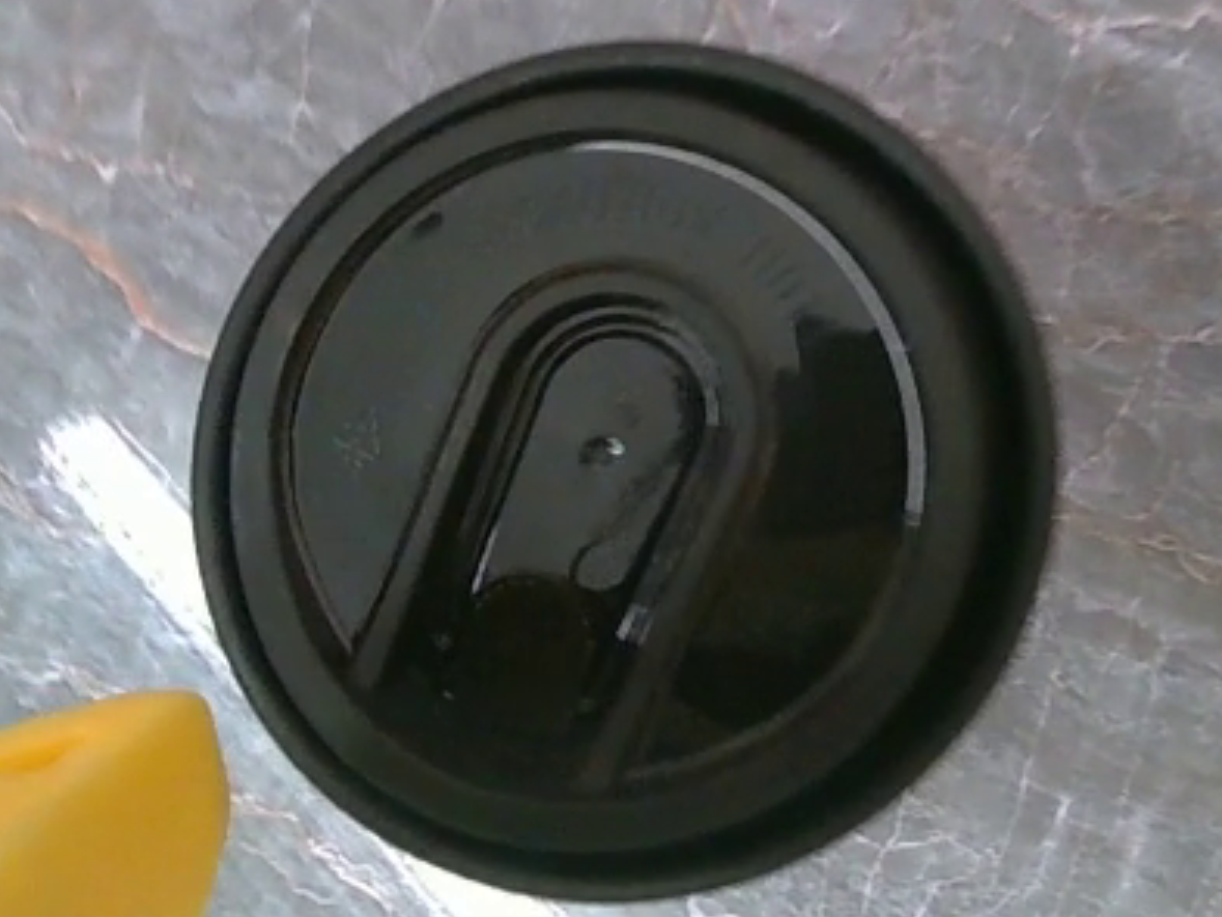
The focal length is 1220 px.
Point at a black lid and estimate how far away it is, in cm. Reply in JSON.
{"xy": [511, 542], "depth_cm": 12.3}
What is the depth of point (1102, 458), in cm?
21.3
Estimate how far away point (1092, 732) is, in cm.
20.6
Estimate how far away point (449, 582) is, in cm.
12.2
